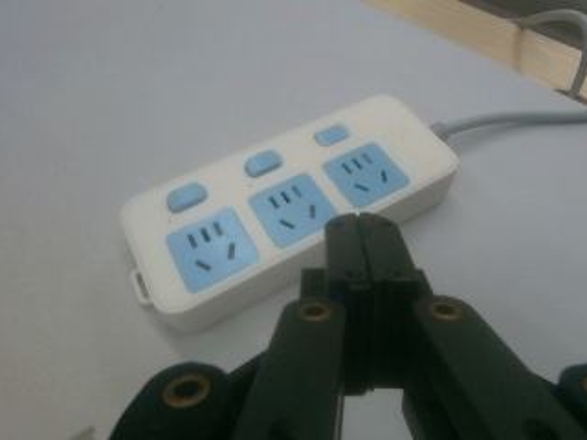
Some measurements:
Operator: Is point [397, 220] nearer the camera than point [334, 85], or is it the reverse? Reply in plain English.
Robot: The closer one is point [397, 220].
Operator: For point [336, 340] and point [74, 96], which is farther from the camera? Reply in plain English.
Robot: Point [74, 96] is the more distant one.
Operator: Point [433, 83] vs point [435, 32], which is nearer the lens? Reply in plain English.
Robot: Going with point [433, 83].
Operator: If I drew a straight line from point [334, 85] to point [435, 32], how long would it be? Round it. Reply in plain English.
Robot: It's about 0.15m.
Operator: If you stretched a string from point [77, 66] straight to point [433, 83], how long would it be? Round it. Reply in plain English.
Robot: The distance is about 0.27m.
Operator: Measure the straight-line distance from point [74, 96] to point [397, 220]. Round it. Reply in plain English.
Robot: They're about 0.24m apart.
